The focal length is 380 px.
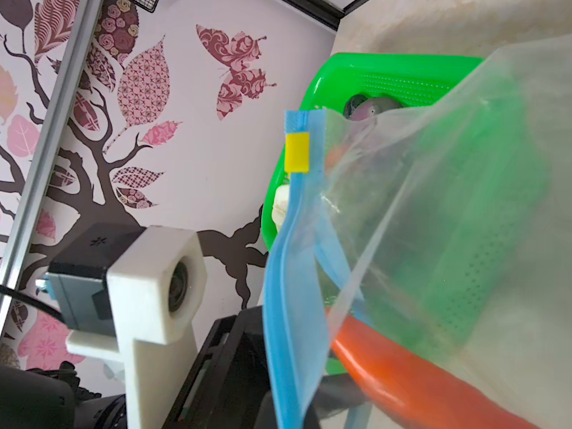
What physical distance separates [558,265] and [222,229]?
0.61 meters

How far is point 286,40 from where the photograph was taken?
0.79 m

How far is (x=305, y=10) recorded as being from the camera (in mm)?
778

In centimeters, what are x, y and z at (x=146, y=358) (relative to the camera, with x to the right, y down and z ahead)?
(-5.2, 5.0, 14.4)

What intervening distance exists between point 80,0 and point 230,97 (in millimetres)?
301

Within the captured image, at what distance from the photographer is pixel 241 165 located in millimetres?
790

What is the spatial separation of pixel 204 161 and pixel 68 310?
64.9 centimetres

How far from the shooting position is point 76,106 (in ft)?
2.19

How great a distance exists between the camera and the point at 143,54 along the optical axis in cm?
69.5

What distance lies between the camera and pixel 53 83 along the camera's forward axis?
648 mm

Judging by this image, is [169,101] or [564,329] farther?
[169,101]

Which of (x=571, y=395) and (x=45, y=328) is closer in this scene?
(x=571, y=395)

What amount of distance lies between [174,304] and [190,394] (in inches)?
2.31

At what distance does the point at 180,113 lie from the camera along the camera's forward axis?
28.86 inches

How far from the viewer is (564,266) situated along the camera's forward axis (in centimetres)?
27.6

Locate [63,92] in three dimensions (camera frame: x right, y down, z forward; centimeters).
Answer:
(-37.6, -19.5, 63.2)

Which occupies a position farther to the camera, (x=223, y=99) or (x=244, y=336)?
(x=223, y=99)

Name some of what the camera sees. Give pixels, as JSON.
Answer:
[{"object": "zipper", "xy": [291, 283]}]
